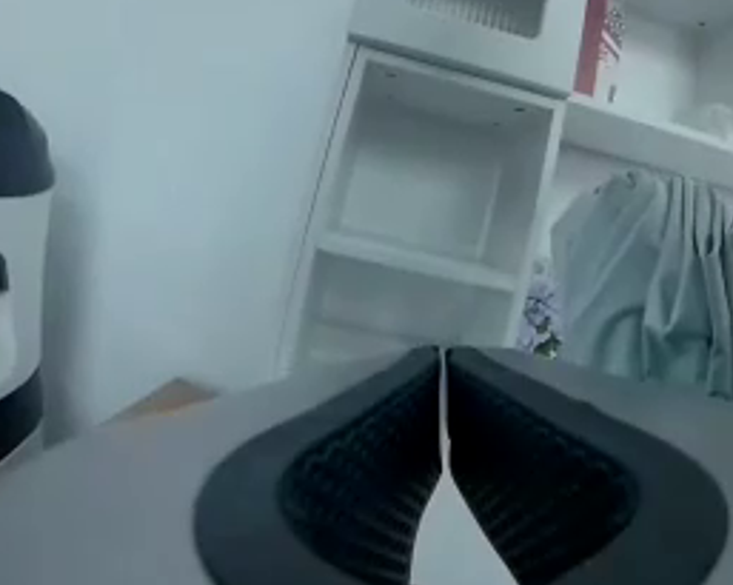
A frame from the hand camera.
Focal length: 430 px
- Camera distance of the spot at (375, 124), in mm? Digits only.
= 706
- distance from camera to the spot at (52, 49), in mm? Digits only.
= 710
- Looking at this photo, what's the depth of the spot at (298, 186), in mm? Digits only.
= 738
